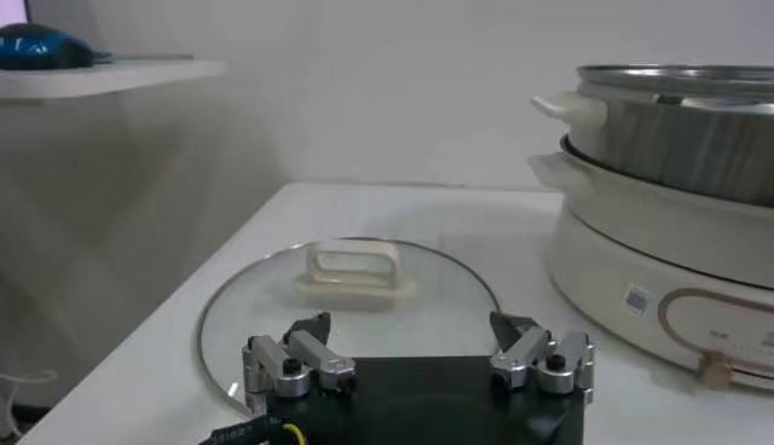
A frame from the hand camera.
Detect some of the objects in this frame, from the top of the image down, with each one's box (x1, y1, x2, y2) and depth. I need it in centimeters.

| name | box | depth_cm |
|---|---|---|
| blue computer mouse | [0, 23, 96, 70] | 34.6 |
| white shelf | [0, 60, 226, 100] | 36.9 |
| glass pot lid | [577, 64, 774, 102] | 24.3 |
| stainless steel steamer pot | [533, 65, 774, 207] | 25.1 |
| white electric cooker | [548, 200, 774, 389] | 28.3 |
| glass pot lid | [196, 238, 499, 414] | 40.6 |

